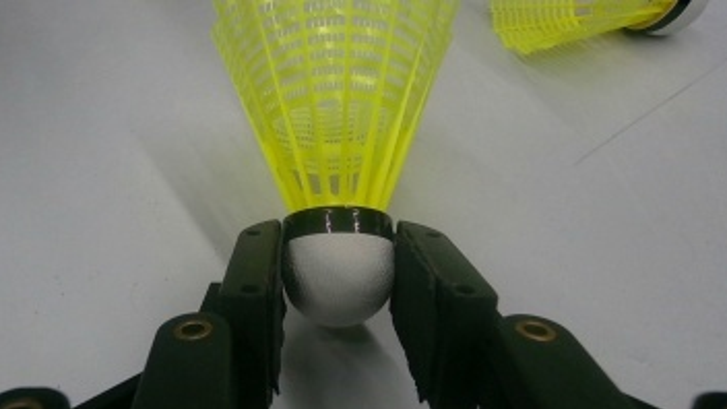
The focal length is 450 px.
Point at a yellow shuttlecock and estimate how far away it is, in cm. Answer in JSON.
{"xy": [535, 25], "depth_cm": 18.2}
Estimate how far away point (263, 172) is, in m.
0.147
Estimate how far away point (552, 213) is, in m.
0.142
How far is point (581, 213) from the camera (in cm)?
14.2
